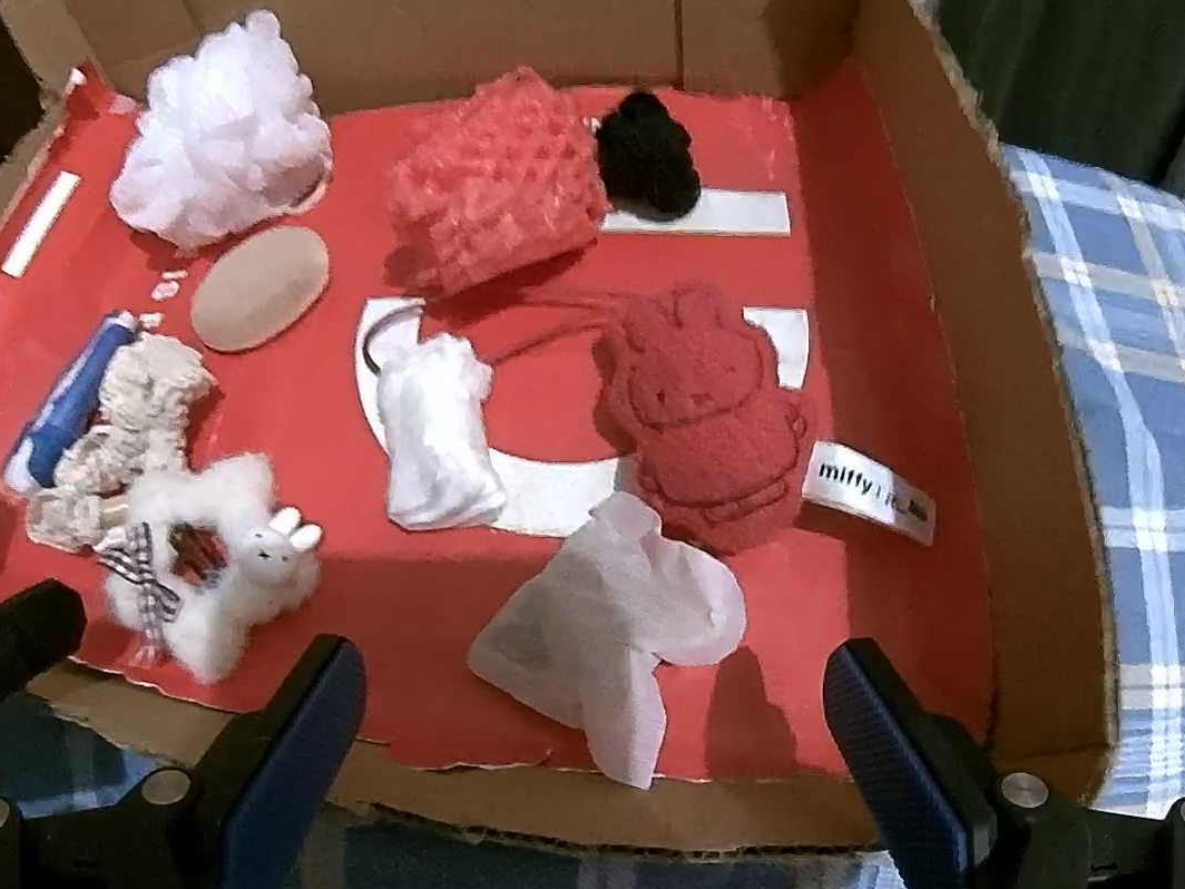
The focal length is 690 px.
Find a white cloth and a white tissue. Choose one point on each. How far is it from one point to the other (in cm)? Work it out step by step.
White cloth: pixel (431, 392), depth ≈ 16.9 cm
White tissue: pixel (624, 598), depth ≈ 14.2 cm
Difference across the image ≈ 6.6 cm
Depth difference = 16.9 - 14.2 = 2.7 cm
Distance = √(difference across the image² + depth difference²) = √(6.6² + 2.7²) = 7.1 cm
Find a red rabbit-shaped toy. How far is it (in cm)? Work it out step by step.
Pixel: (722, 442)
Edge pixels: (635, 442), (782, 388)
Size in pixels = √((782 - 635)² + (442 - 388)²) = 157 px
Real size ≈ 3.6 cm
Distance from the camera = focal length × real size / size in pixels = 690 × 3.6 / 157 = 15.8 cm
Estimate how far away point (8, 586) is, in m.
0.176
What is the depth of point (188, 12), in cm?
21.6
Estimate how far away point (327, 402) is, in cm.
19.5
